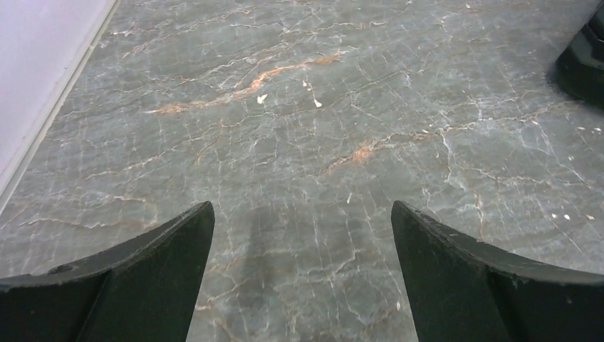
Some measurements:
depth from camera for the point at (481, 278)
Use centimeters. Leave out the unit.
7.4

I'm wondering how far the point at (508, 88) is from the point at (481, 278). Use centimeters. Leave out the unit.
22.1

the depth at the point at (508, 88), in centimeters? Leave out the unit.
23.9

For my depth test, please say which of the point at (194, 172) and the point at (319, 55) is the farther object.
point at (319, 55)

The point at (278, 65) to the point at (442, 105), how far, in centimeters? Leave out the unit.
14.2

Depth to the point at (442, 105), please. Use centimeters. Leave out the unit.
23.8

